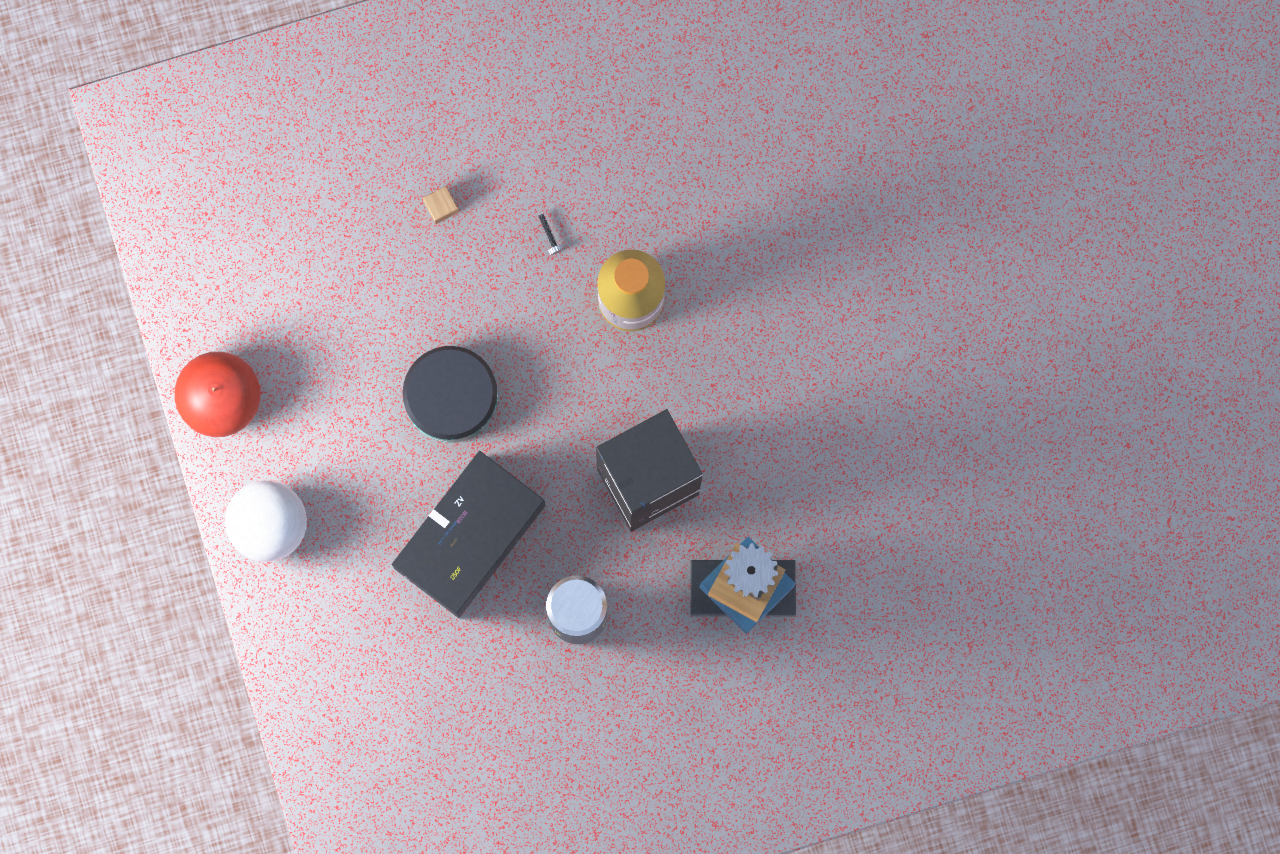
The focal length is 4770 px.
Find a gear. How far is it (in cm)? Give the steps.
Position in the image: (755, 562)
Opposite edges: (729, 568), (777, 572)
Apparent span = √((777 - 729)² + (572 - 568)²) = 48 px
Real span ≈ 4.1 cm
Distance from the camera = focal length · real span / apparent span = 4770 · 4.1 / 48 = 407.4 cm
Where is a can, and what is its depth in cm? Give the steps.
Position in the image: (577, 609)
Opposite edges: (576, 575), (576, 643)
Apparent span = 643 - 575 = 68 px
Real span ≈ 5.9 cm
Distance from the camera = focal length · real span / apparent span = 4770 · 5.9 / 68 = 413.9 cm
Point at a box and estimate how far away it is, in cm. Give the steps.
Position in the image: (469, 534)
Opposite edges: (425, 591), (513, 476)
Apparent span = √((513 - 425)² + (591 - 476)²) = 145 px
Real span ≈ 12.9 cm
Distance from the camera = focal length · real span / apparent span = 4770 · 12.9 / 145 = 424.4 cm
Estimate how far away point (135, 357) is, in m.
4.995
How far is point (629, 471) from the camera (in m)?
4.106
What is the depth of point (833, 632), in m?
4.298
